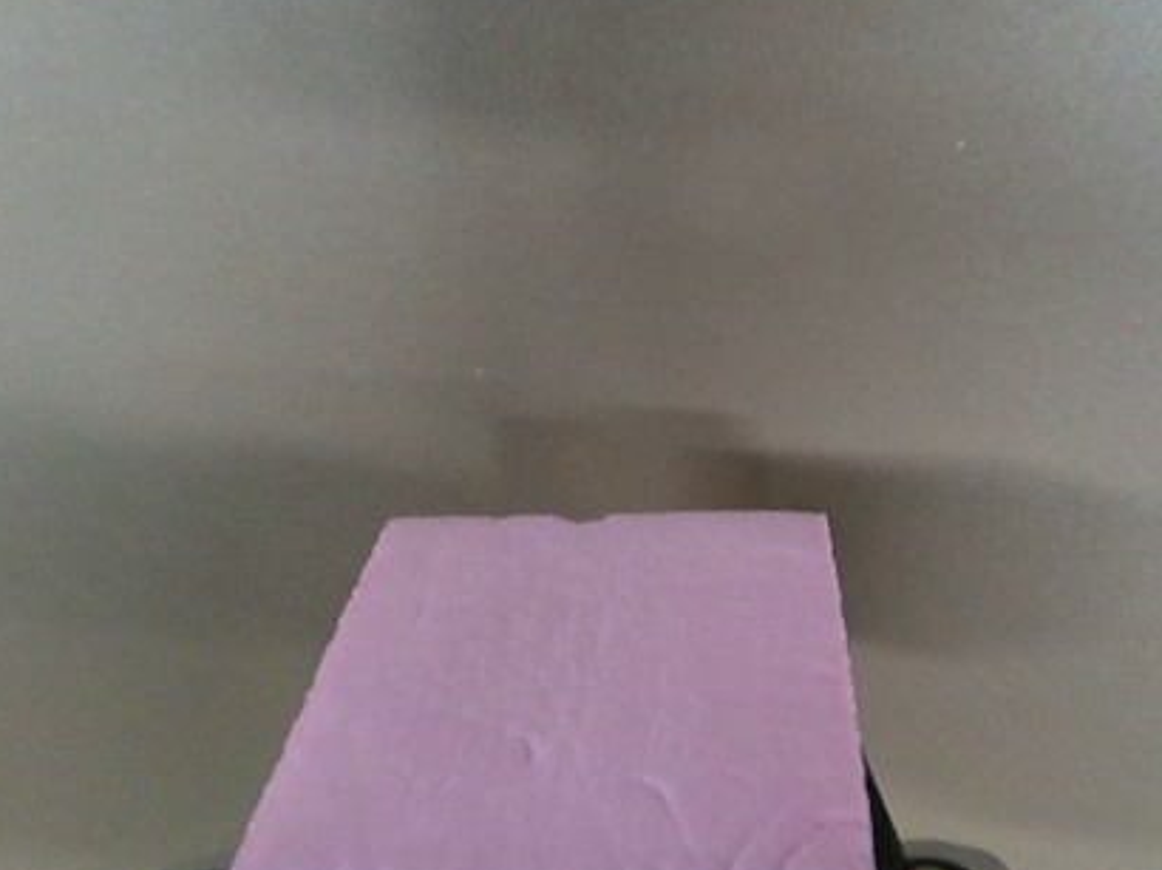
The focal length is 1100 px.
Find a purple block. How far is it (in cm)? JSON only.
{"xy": [562, 814], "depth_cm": 11.2}
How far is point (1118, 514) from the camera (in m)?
0.184
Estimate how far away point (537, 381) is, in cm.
19.7
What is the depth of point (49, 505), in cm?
23.2
